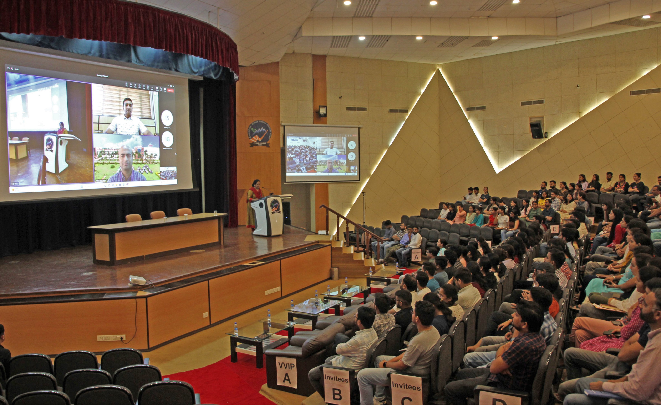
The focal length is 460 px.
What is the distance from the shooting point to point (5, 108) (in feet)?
20.2

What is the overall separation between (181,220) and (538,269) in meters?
5.29

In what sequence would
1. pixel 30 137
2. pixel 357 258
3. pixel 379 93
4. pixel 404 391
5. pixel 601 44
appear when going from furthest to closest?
1. pixel 379 93
2. pixel 601 44
3. pixel 357 258
4. pixel 30 137
5. pixel 404 391

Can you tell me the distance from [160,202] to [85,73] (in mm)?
3520

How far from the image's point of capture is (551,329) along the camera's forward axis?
3.12 m

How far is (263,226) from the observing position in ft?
29.9

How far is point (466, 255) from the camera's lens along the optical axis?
19.1ft

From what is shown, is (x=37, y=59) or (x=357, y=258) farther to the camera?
(x=357, y=258)

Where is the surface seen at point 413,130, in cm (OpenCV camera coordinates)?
(242, -211, 1352)

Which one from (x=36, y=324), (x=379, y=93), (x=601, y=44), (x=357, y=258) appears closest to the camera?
(x=36, y=324)

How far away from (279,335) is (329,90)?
8732 mm

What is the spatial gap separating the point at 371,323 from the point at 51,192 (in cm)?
543

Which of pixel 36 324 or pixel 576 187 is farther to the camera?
pixel 576 187

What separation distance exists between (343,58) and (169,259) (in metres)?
7.92

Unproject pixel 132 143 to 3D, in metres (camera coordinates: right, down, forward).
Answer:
(-3.27, -0.97, 7.65)

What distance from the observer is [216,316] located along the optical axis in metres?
6.15

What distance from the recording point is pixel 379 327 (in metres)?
3.78

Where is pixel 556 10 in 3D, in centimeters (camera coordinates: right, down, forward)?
(488, -412, 997)

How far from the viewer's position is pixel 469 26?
1048 centimetres

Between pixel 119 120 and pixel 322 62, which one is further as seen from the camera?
pixel 322 62

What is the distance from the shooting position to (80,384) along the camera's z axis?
295 cm

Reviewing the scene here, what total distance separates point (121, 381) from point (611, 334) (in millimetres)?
3344

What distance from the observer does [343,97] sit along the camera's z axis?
12648mm
